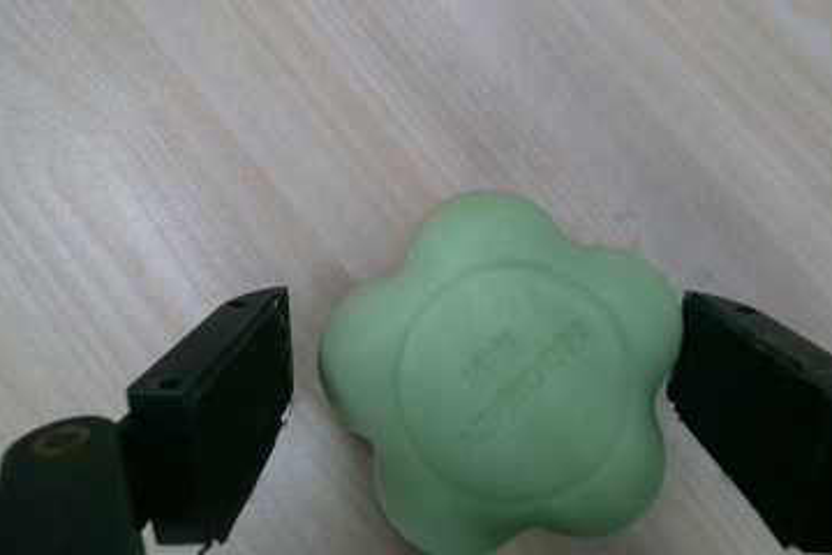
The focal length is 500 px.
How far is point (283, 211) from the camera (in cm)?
11.7
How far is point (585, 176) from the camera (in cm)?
11.8
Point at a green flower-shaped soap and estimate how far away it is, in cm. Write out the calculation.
Location: (498, 352)
Endpoints: (320, 372), (669, 372)
Size in pixels = 669 − 320 = 349 px
Actual size ≈ 6.0 cm
Distance from the camera = focal length × actual size ÷ size in pixels = 500 × 6.0 ÷ 349 = 8.6 cm
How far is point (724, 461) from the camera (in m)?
0.079
